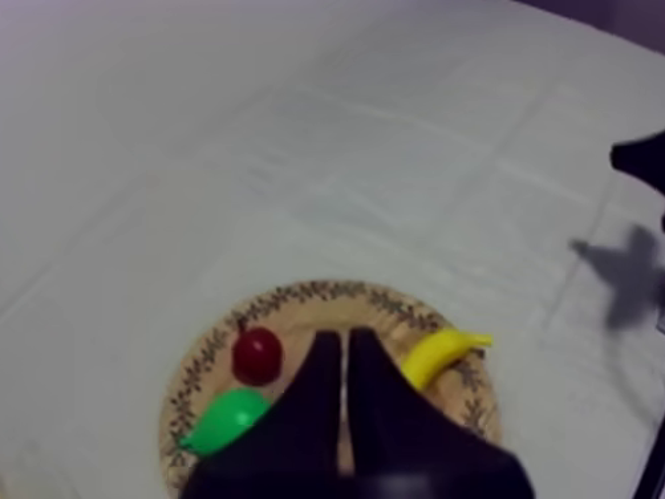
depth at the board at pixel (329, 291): 587 mm
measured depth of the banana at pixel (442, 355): 478 mm
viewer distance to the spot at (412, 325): 542 mm
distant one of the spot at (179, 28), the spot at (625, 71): the spot at (625, 71)
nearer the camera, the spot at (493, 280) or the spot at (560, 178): the spot at (493, 280)
